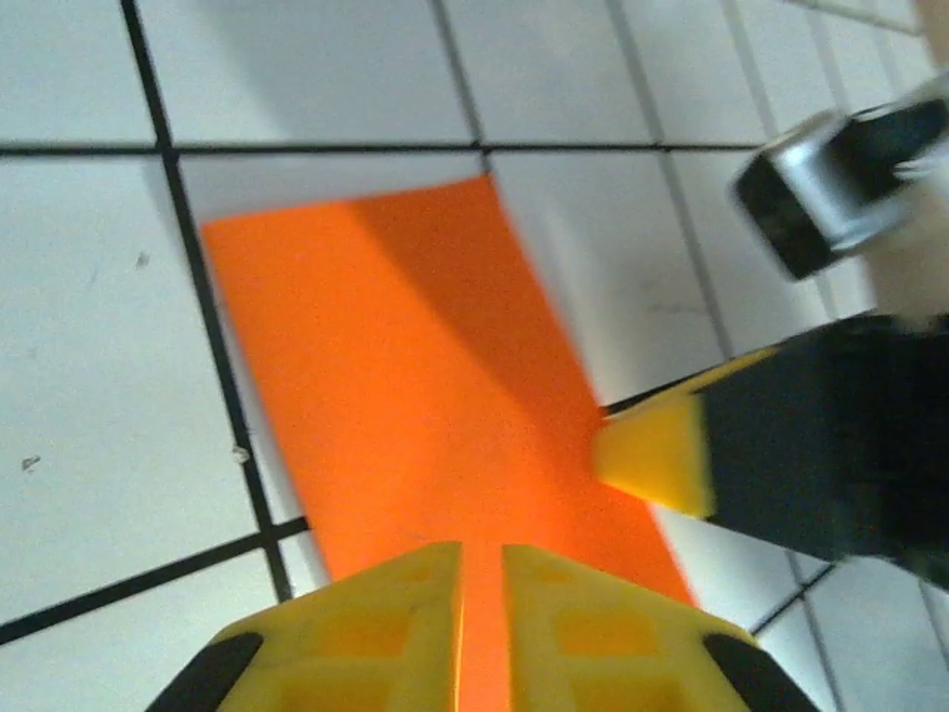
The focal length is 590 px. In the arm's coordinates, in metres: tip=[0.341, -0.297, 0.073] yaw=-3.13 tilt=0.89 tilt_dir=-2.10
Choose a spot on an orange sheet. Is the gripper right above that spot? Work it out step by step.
Orange sheet: at (433, 411)
Spot straight below the gripper: (333, 552)
Offset right in the image ≈ 0.027 m
Offset up in the image ≈ 0.040 m
Image right, in the arm's axes = (cos(yaw), sin(yaw)) = (cos(-3.13), sin(-3.13)) = (-1.000, -0.012)
Image up, in the arm's axes = (-sin(yaw), cos(yaw)) = (0.012, -1.000)
Move = offset right × image right + offset up × image up = 0.027 × (-1.000, -0.012) + 0.040 × (0.012, -1.000) = (-0.027, -0.040) m
New position = tip + move = (0.341, -0.297) + (-0.027, -0.040) = (0.314, -0.337) m
Length of the move = √((-0.027)² + (-0.040)²) = 0.048 m
Lined up (within 0.02 m)? 0.048 ≥ 0.02, so no
